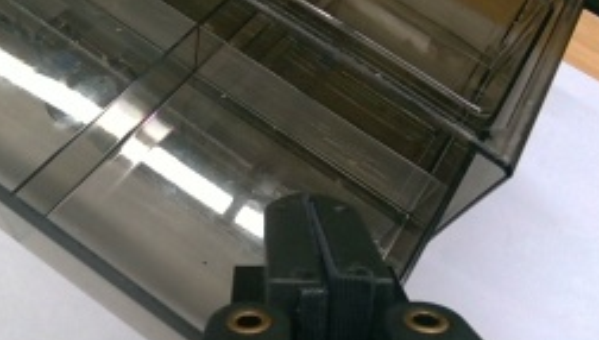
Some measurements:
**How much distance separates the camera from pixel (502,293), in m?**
About 0.223 m

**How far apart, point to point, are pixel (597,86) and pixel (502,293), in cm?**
About 16.2 cm

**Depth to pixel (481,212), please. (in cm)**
About 24.3 cm

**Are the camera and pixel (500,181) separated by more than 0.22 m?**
No

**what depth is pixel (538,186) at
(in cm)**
About 26.1 cm

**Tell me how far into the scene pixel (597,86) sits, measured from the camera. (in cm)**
About 31.5 cm

